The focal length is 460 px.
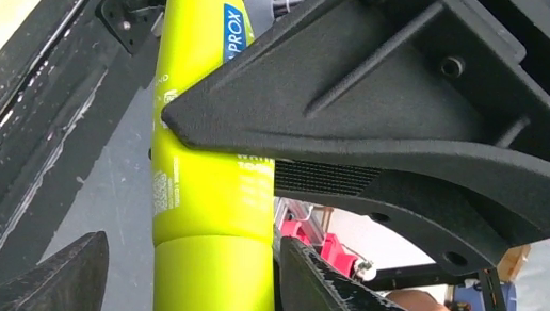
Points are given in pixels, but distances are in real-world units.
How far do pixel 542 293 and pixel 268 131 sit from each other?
2860mm

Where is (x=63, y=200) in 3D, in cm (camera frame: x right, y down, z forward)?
(-21.7, 4.6, 44.7)

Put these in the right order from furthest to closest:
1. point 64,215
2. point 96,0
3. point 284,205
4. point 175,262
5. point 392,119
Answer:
point 284,205 > point 96,0 > point 64,215 > point 392,119 > point 175,262

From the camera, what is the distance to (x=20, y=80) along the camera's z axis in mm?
408

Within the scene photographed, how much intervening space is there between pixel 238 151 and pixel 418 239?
8.4 centimetres

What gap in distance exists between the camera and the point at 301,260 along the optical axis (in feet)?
0.374

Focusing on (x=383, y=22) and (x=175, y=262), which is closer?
(x=175, y=262)

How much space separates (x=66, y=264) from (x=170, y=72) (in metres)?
0.055

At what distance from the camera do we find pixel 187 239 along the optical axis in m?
0.105

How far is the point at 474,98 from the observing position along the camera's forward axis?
5.40 inches

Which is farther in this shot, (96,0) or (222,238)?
(96,0)

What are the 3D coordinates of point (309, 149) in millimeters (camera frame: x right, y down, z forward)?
(8, -1, 117)

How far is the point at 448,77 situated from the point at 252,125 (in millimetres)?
60

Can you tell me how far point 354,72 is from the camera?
126 mm

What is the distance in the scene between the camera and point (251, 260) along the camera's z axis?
4.17 inches

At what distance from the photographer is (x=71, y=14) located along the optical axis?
0.461 m

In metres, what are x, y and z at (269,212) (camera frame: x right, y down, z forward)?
(-0.002, 0.014, 0.117)

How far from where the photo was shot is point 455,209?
0.520ft

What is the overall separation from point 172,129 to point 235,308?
0.045 m

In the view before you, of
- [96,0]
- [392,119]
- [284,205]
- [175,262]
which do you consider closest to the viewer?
[175,262]

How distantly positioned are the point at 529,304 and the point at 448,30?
9.327 feet

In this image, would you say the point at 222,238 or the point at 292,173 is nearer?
the point at 222,238

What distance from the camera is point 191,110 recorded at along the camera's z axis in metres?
0.112
